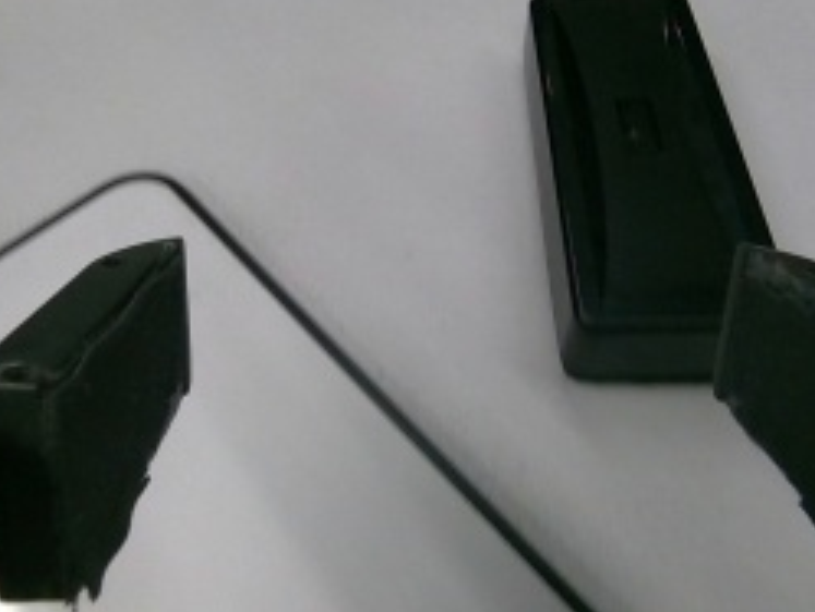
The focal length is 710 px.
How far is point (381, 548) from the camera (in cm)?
15.7
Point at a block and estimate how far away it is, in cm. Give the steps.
Pixel: (639, 162)
Opposite edges: (543, 196), (748, 173)
Apparent size = √((748 - 543)² + (196 - 173)²) = 206 px
True size ≈ 5.1 cm
Depth = focal length · true size / apparent size = 710 · 5.1 / 206 = 17.6 cm
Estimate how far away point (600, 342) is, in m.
0.164
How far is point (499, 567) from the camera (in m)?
0.152
